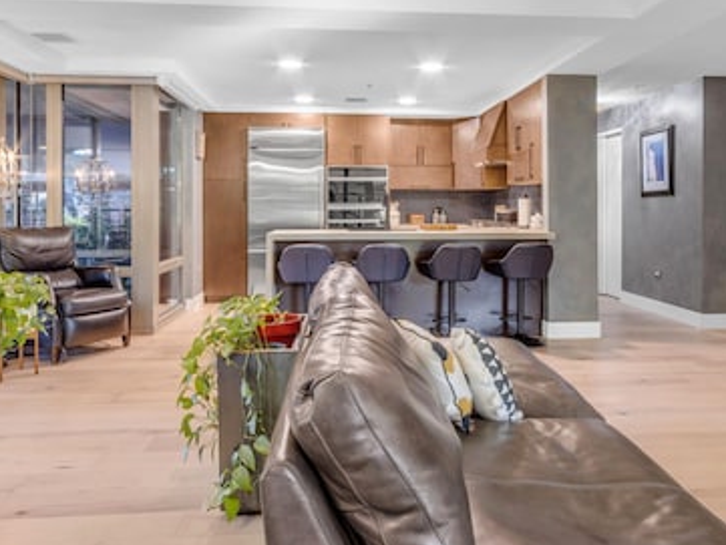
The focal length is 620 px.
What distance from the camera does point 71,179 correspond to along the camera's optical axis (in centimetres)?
586

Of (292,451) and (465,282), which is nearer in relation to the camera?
(292,451)

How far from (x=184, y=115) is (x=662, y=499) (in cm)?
664

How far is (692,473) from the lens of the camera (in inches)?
109

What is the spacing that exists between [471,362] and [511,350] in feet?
2.76

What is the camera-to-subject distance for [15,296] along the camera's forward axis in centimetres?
412

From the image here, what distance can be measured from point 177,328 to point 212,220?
6.55 feet

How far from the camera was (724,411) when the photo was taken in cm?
355

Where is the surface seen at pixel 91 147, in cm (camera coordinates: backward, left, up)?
(-589, 255, 119)

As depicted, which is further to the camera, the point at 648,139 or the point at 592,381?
the point at 648,139

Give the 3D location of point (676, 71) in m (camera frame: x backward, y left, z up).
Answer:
(-5.43, -2.85, 1.83)

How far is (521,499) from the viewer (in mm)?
1525

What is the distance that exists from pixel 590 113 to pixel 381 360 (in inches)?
189

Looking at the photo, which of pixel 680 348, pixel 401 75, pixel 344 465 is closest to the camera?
pixel 344 465

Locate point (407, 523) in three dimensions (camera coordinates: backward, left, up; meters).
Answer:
(-1.08, -0.08, -0.42)

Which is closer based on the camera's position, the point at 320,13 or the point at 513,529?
the point at 513,529

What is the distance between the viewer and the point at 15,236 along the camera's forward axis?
496 cm

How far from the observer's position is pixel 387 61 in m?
5.37

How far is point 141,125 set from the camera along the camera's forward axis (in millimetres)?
5738

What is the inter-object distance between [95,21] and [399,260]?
2631 mm

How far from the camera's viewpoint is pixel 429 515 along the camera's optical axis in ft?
3.54

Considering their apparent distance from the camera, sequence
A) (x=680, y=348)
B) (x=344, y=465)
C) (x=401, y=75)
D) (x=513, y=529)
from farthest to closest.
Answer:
(x=401, y=75), (x=680, y=348), (x=513, y=529), (x=344, y=465)

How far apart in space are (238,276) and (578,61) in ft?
15.5
